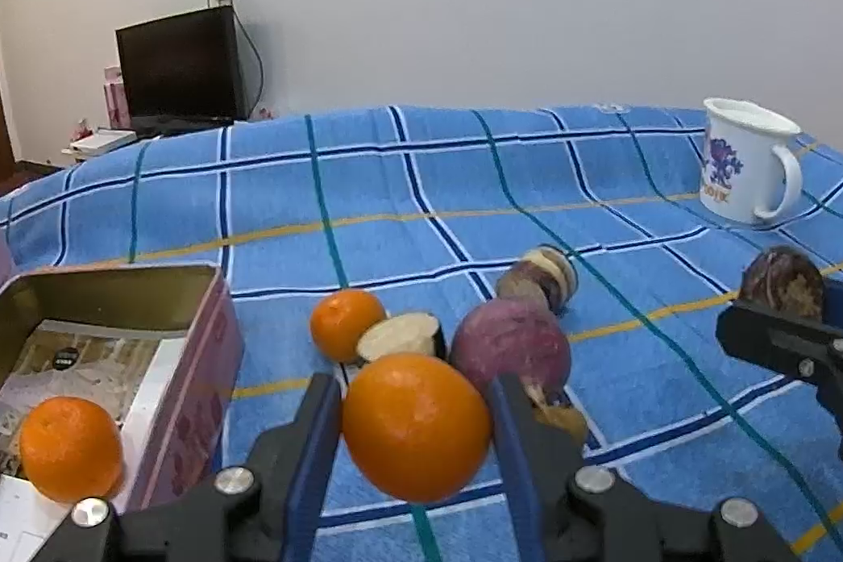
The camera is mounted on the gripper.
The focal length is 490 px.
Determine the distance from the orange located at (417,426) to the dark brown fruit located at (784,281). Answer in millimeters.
130 mm

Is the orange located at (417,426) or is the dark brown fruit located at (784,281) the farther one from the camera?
the dark brown fruit

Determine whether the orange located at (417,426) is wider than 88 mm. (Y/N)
N

